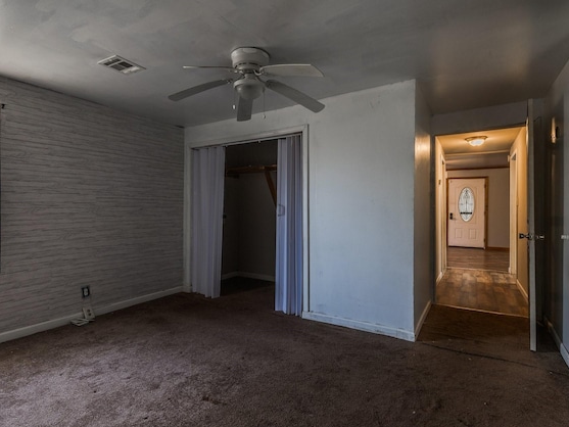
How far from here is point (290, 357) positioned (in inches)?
104

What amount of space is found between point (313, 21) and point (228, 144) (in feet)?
8.21

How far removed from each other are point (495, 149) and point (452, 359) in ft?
15.9

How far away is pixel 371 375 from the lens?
234cm

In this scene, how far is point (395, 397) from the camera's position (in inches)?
81.4

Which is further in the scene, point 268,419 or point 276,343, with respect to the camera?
point 276,343

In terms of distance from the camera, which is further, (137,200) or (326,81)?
(137,200)

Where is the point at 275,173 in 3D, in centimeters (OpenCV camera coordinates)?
(-15, -67, 534)

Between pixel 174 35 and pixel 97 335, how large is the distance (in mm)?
2748

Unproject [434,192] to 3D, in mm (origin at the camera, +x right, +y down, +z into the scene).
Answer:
(1921, -269, 4179)

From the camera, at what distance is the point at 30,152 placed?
3.02 metres

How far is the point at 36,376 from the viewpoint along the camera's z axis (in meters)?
2.30

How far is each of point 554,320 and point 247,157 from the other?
4605mm

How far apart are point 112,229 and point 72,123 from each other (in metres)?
1.22

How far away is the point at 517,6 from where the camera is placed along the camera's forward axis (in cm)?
186

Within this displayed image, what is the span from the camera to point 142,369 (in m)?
2.43

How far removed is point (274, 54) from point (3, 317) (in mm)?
3282

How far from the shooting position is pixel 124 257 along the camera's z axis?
387 cm

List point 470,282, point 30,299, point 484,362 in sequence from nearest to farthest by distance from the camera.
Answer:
point 484,362
point 30,299
point 470,282

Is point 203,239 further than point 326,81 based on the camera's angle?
Yes

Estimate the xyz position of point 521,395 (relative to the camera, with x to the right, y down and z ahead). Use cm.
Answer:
(152, 117, 211)

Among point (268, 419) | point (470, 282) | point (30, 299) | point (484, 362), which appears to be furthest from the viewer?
point (470, 282)

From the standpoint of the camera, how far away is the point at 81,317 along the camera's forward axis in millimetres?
3421
